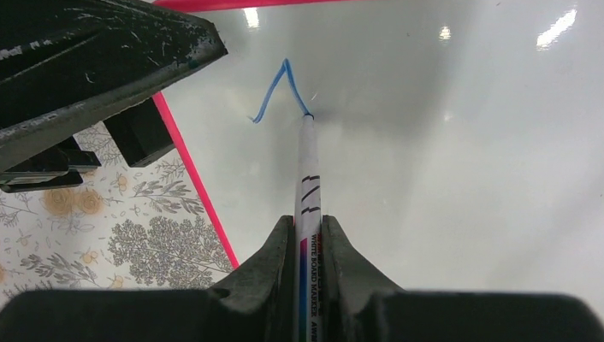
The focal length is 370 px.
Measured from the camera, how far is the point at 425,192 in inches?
7.67

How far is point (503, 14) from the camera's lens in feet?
0.423

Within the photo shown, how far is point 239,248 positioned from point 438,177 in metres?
0.146

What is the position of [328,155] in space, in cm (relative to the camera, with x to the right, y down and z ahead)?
(1.4, -0.8, 18.8)

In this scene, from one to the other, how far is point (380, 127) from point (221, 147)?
84mm

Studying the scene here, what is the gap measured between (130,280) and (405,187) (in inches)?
14.11

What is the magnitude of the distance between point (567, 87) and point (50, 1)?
18.3 centimetres

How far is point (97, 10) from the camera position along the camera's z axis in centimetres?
11.5

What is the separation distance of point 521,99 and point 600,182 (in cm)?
6.6

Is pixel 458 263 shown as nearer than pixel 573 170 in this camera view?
No

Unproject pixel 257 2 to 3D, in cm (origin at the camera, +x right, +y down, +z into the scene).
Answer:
(-1.7, -6.4, 14.2)

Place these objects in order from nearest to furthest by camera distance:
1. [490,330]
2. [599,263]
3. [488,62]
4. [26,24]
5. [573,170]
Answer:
[490,330] → [26,24] → [488,62] → [573,170] → [599,263]

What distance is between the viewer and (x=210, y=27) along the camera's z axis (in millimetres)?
120

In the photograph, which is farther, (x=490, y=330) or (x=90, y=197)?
(x=90, y=197)

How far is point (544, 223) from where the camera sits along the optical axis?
7.67 inches

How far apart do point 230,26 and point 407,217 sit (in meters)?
0.136

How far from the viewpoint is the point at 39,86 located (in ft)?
0.368

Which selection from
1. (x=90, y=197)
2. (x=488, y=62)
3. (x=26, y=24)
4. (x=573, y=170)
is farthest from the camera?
(x=90, y=197)

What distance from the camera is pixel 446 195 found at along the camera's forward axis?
0.193m

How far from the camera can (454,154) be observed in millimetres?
174

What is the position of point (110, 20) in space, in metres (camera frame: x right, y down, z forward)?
(-0.059, -0.046, 0.115)

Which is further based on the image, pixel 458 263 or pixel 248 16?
pixel 458 263

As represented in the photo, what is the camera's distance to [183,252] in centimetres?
40.5
